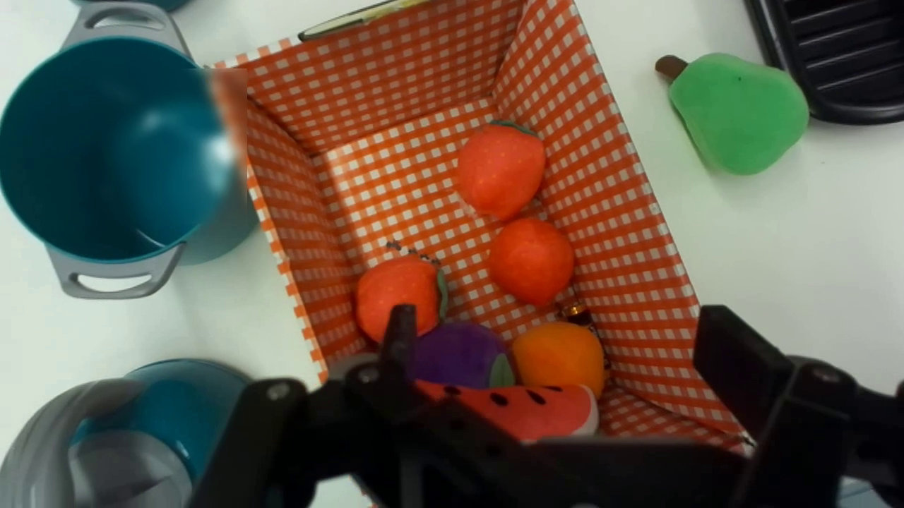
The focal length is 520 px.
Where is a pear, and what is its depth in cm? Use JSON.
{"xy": [738, 117], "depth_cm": 30.9}
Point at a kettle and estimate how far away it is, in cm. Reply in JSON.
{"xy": [131, 456], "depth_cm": 24.7}
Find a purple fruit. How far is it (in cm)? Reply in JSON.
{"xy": [455, 355], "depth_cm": 26.8}
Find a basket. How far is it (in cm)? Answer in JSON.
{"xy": [621, 240], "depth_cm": 27.4}
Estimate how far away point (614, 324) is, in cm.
30.6
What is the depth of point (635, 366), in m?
0.30
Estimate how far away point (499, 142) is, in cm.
29.2
